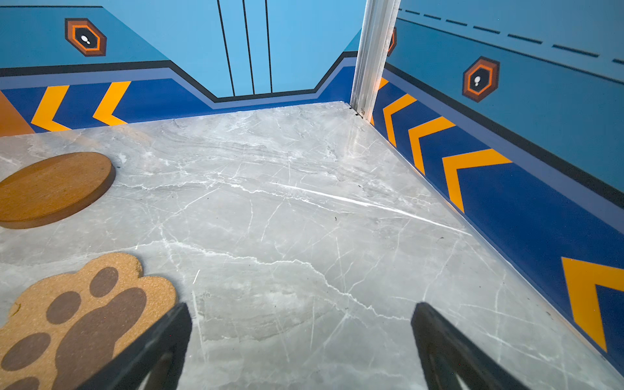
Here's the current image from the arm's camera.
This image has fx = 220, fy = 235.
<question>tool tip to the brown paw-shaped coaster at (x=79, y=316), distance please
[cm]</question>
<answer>~18.1 cm</answer>
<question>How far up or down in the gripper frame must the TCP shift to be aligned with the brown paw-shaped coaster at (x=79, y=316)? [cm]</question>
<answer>down: 6.3 cm</answer>
